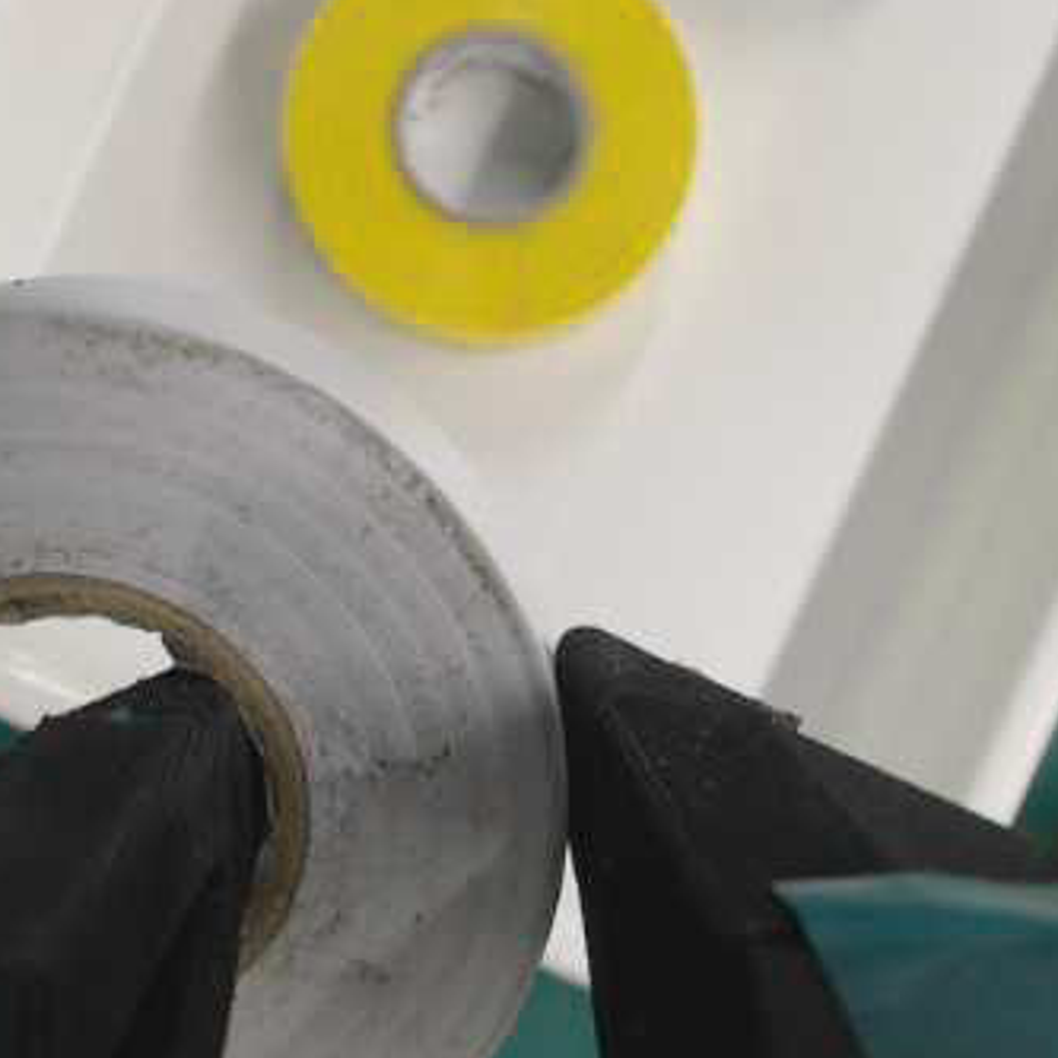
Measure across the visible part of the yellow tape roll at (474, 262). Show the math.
Real size ≈ 7.3 cm
Edges: (284, 133), (694, 133)
Apparent size = 694 - 284 = 410 px
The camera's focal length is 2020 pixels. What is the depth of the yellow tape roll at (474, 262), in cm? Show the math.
Distance = focal length · real size / apparent size = 2020 · 7.3 / 410 = 36.0 cm
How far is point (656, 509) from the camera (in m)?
0.380
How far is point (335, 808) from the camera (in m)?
0.146
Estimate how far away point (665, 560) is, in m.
0.380
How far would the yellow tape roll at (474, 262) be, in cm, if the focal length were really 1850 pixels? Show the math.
Distance = focal length · real size / apparent size = 1850 · 7.3 / 410 = 32.9 cm
